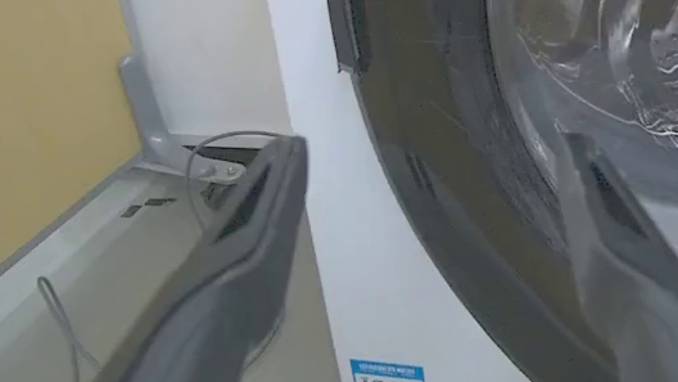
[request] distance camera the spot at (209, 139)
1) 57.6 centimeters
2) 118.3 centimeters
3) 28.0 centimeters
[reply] 2
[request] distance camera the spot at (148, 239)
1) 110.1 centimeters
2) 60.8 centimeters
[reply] 1
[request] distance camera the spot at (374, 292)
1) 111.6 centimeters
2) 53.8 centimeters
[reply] 2
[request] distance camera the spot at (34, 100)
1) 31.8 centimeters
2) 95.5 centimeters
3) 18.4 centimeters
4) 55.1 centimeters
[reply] 2
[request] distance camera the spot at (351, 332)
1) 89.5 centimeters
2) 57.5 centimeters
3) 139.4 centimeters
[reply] 2
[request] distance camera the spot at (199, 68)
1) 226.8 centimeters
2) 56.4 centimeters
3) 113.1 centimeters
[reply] 3
